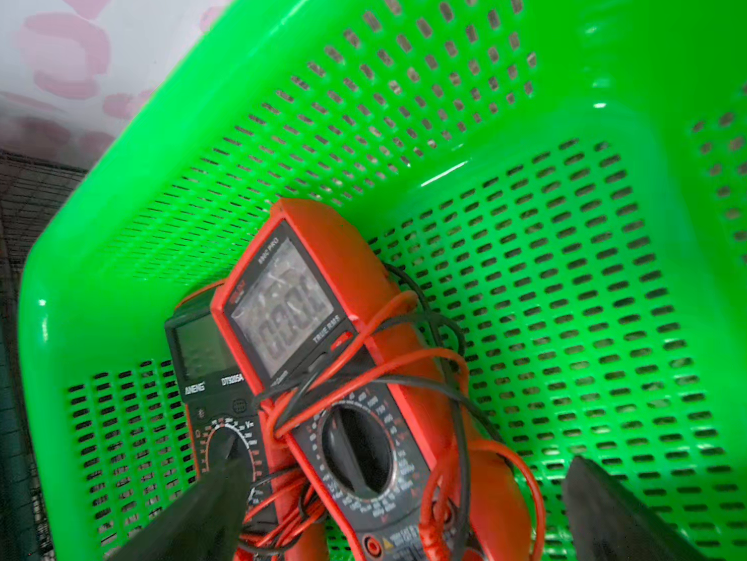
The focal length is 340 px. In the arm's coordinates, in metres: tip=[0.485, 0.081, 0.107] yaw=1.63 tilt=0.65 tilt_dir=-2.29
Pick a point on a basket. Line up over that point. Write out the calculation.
Basket: pixel (610, 158)
Where the gripper would land: (449, 431)
Error right in the picture ~ 0.051 m
Error up in the picture ~ 0.099 m
Picture right, in the arm's axes = (cos(yaw), sin(yaw)) = (cos(1.63), sin(1.63)) = (-0.059, 0.998)
Picture up, in the arm's axes = (-sin(yaw), cos(yaw)) = (-0.998, -0.059)
Move = error right * picture right + error up * picture up = 0.051 * (-0.059, 0.998) + 0.099 * (-0.998, -0.059) = (-0.102, 0.045) m
Goal = tip + move = (0.485, 0.081) + (-0.102, 0.045) = (0.383, 0.126) m
Length of the move = sqrt((-0.102)**2 + 0.045**2) = 0.111 m
Lined up to begin with (within 0.02 m)? 0.111 >= 0.02, so no
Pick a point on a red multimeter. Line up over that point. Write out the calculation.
Red multimeter: pixel (308, 286)
Where the gripper would land: (449, 431)
Error right in the picture ~ -0.062 m
Error up in the picture ~ 0.049 m
Picture right, in the arm's axes = (cos(yaw), sin(yaw)) = (cos(1.63), sin(1.63)) = (-0.059, 0.998)
Picture up, in the arm's axes = (-sin(yaw), cos(yaw)) = (-0.998, -0.059)
Move = error right * picture right + error up * picture up = -0.062 * (-0.059, 0.998) + 0.049 * (-0.998, -0.059) = (-0.045, -0.065) m
Goal = tip + move = (0.485, 0.081) + (-0.045, -0.065) = (0.440, 0.016) m
Length of the move = sqrt((-0.045)**2 + (-0.065)**2) = 0.079 m
Lined up to begin with (within 0.02 m)? 0.079 >= 0.02, so no
